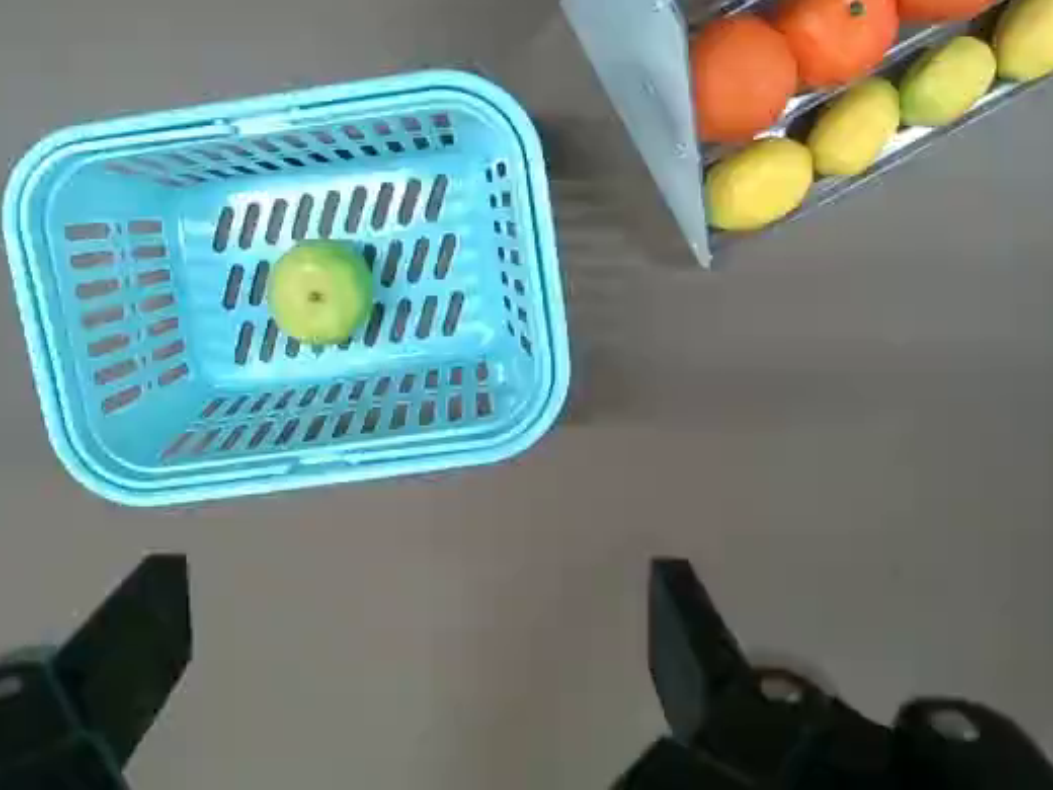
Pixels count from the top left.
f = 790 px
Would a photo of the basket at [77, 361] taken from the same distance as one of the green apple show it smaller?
no

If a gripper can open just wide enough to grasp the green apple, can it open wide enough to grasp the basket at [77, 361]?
no

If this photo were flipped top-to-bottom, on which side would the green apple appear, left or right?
left

